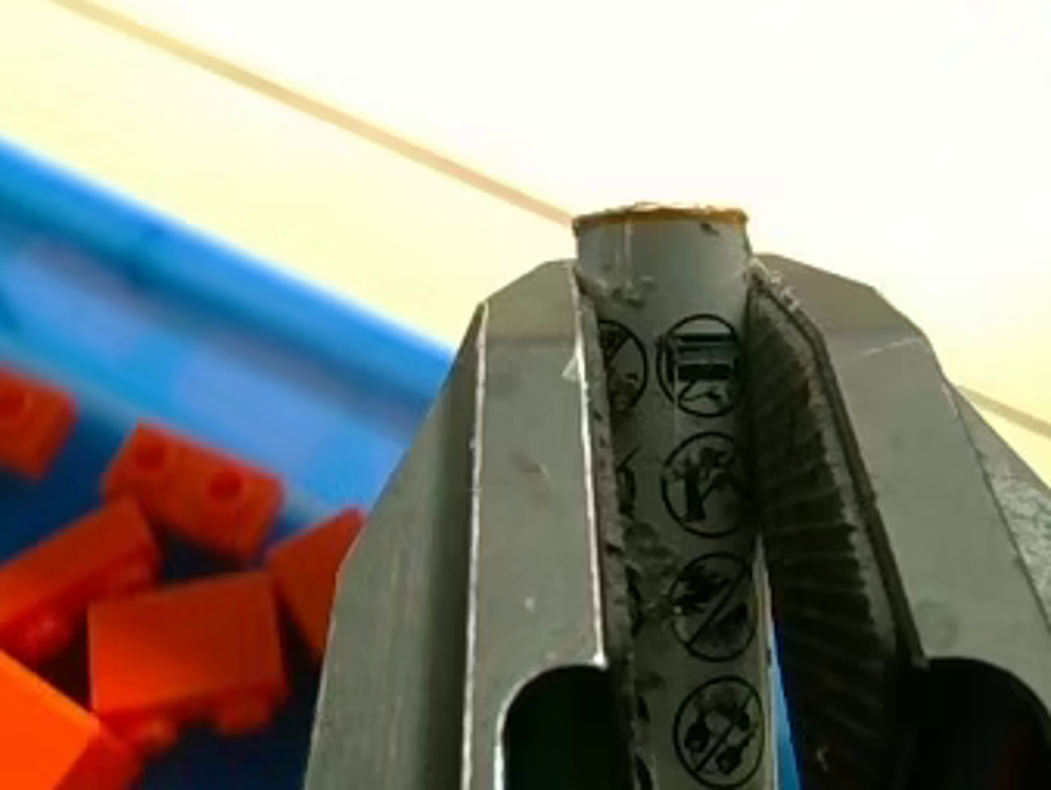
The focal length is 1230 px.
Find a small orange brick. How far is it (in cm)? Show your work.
Pixel: (185, 651)
Opposite edges: (91, 680), (281, 645)
Span in the image = sqrt((281 - 91)^2 + (680 - 645)^2) = 193 px
Physical span: about 3.0 cm
Depth = focal length * physical span / span in the image = 1230 * 3.0 / 193 = 19.1 cm
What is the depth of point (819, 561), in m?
0.070
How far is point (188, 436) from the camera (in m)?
0.232
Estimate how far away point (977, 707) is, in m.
0.059
